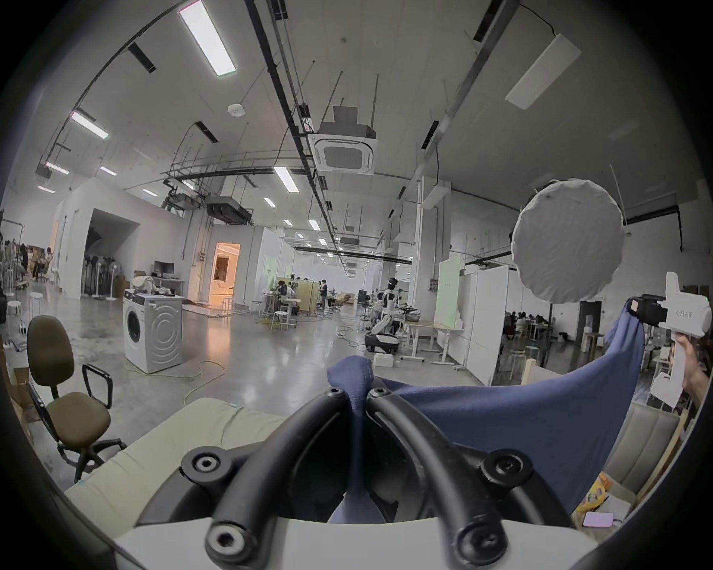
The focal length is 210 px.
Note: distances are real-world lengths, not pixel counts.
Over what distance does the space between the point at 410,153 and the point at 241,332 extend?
20.888 feet

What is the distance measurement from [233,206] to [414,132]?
571.3cm

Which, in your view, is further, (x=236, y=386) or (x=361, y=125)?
(x=361, y=125)

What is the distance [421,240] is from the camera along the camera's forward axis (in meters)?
6.20

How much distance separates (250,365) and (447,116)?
4.99 m

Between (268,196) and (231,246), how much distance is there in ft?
7.81

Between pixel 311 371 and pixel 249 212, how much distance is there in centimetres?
647.7

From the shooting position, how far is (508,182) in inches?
202.83

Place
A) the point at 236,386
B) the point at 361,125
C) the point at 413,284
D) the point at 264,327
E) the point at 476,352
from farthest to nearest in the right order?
the point at 413,284, the point at 264,327, the point at 476,352, the point at 361,125, the point at 236,386

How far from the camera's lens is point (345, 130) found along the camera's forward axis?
8.294ft

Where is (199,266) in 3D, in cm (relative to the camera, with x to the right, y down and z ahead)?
(-562.0, -70.1, 617.6)

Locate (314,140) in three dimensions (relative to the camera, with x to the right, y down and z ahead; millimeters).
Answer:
(-622, -2129, 2577)

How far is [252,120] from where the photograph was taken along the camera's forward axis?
13.022ft

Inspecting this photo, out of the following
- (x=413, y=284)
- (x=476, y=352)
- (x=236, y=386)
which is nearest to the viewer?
(x=236, y=386)

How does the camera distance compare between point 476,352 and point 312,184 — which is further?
point 312,184

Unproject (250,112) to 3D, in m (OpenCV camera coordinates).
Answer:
(-2.680, -4.380, 3.702)

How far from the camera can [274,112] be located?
3.79 metres

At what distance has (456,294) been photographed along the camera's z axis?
3.76 metres

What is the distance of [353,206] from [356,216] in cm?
45.0

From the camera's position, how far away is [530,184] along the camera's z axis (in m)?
4.76

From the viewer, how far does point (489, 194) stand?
6186 mm

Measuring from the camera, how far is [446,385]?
2.70 meters

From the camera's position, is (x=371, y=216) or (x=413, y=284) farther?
(x=371, y=216)
